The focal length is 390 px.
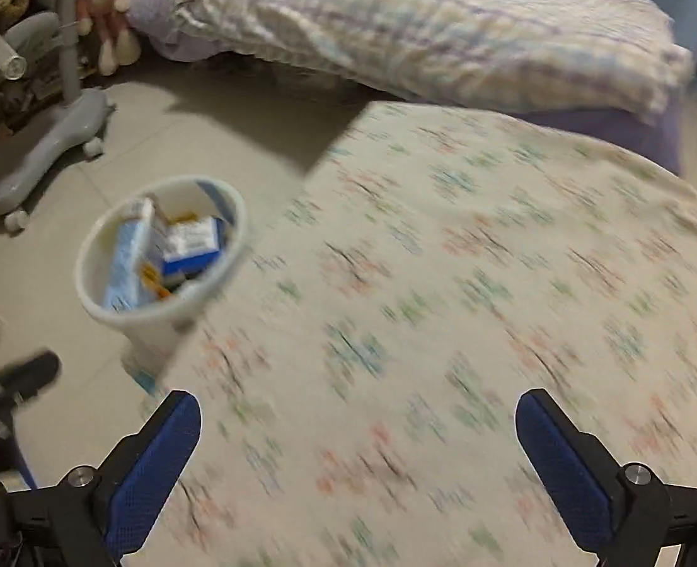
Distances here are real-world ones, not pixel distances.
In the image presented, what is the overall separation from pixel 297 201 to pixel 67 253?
0.70m

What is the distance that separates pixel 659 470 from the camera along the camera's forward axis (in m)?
0.18

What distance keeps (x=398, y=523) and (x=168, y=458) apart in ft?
0.49

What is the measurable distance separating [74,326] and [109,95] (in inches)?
42.85

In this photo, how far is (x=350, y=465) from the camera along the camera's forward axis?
0.20 metres

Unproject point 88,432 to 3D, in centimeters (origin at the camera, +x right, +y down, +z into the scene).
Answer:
(-42.3, 24.0, 49.2)

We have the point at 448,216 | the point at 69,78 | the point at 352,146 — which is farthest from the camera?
the point at 69,78

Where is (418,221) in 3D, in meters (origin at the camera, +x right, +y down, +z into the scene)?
(0.058, -0.052, 0.316)

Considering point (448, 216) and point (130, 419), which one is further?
point (130, 419)

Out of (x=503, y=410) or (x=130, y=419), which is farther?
(x=130, y=419)

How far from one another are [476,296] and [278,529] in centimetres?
20.3

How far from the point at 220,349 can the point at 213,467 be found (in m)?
0.08

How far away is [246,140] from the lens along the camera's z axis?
931 mm

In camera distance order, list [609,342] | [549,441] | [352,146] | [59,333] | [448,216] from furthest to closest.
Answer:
[59,333]
[352,146]
[448,216]
[609,342]
[549,441]

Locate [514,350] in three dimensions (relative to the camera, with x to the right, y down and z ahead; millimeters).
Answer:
(113, 46, 245)

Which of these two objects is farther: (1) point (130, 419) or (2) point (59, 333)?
(2) point (59, 333)

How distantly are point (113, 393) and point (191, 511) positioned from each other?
0.46m

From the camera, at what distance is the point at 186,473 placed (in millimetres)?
197

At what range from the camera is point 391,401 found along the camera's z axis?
22.7 cm

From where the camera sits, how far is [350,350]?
24.8 centimetres

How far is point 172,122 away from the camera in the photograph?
3.309ft

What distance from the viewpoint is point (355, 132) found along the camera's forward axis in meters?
0.41

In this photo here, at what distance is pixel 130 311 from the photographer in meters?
0.27
